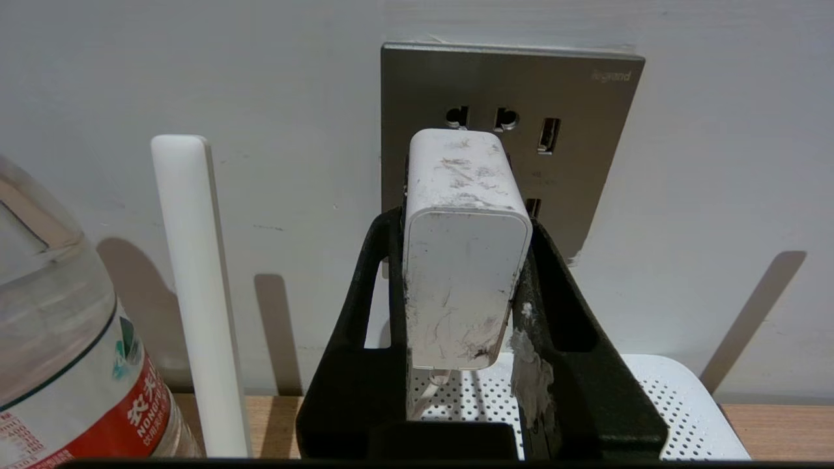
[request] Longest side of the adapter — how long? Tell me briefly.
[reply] 7.1 cm or so.
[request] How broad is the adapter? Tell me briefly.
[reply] roughly 2.9 cm
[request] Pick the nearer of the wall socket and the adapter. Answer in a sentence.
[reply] I'd say the adapter.
